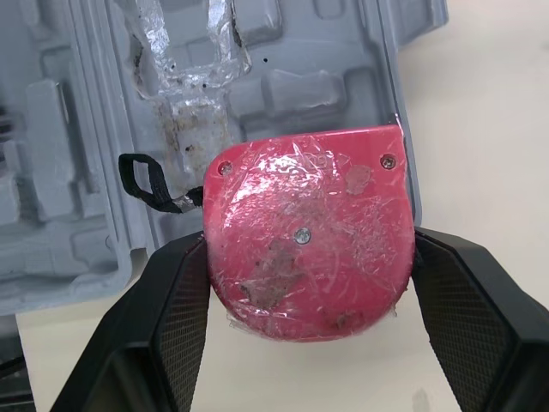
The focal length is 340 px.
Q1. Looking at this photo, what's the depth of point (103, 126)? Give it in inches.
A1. 5.9

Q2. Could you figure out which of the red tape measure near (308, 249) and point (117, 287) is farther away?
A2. point (117, 287)

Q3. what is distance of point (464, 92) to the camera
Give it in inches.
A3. 6.1

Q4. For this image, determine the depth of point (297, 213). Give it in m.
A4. 0.090

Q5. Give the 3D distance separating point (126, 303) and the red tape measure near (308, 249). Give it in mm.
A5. 45

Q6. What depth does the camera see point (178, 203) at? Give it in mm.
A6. 128

